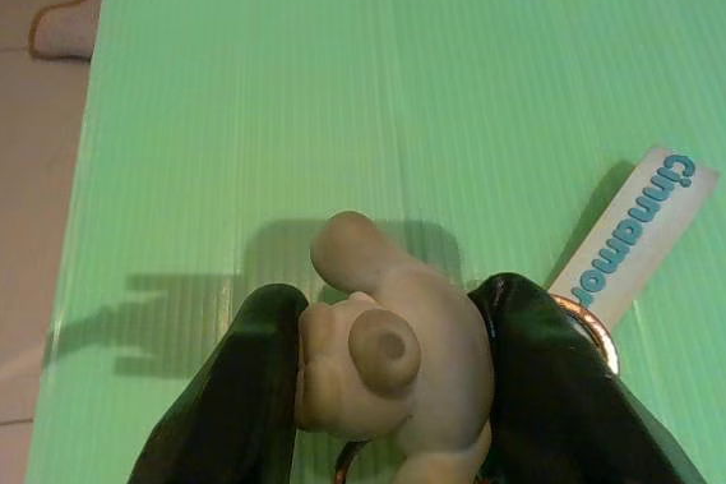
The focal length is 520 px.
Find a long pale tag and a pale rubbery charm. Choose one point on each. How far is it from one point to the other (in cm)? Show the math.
Long pale tag: at (667, 187), depth ≈ 11.9 cm
Pale rubbery charm: at (394, 358), depth ≈ 8.2 cm
Offset in the image plane ≈ 7.4 cm
Depth offset = 11.9 - 8.2 = 3.7 cm
Straight-line distance = sqrt(offset in the image plane^2 + depth offset^2) = sqrt(7.4^2 + 3.7^2) = 8.3 cm
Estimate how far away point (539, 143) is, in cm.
13.5
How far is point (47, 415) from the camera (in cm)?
11.1
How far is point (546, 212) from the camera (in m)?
0.127
